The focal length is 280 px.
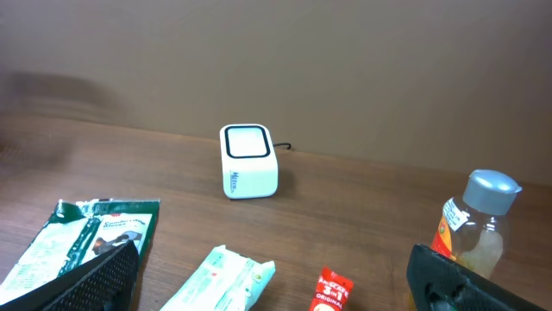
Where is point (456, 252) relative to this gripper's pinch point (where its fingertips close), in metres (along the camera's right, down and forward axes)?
(0.146, 0.043, 0.125)

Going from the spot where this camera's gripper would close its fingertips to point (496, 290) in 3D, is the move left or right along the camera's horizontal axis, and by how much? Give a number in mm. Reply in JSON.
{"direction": "right", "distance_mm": 51}

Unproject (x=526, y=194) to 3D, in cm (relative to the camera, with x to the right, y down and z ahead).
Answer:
(46.7, 7.4, 51.1)

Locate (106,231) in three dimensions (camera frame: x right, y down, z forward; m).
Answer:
(-0.208, 0.095, 0.346)

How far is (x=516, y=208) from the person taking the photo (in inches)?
18.43

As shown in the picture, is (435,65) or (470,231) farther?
(435,65)

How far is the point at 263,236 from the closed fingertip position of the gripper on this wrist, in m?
0.294

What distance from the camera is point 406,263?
0.346 meters

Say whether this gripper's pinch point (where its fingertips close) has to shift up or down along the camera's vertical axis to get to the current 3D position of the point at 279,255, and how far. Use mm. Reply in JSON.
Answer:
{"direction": "down", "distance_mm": 91}

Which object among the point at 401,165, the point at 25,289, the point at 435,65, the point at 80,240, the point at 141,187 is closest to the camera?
the point at 25,289

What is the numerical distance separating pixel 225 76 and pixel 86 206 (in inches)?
14.23

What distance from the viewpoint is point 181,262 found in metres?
0.331

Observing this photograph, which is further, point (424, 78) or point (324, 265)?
point (424, 78)

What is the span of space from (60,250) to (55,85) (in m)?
0.601

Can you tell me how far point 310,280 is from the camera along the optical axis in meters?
0.317

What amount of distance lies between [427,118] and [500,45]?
163 mm

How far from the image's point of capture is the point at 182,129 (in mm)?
693

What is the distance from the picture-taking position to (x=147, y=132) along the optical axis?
69.6 centimetres

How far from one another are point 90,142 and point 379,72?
636 millimetres

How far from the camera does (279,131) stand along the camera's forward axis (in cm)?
63.8

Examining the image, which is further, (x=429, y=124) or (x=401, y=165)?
(x=401, y=165)

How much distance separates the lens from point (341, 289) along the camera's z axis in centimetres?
25.0

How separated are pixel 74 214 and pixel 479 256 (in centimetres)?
46.5

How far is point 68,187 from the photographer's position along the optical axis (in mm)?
459

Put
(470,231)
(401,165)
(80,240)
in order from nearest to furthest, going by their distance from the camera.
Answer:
1. (470,231)
2. (80,240)
3. (401,165)

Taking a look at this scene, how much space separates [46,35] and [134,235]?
0.634 m

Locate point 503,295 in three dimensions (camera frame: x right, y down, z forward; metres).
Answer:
(0.051, 0.031, 0.061)
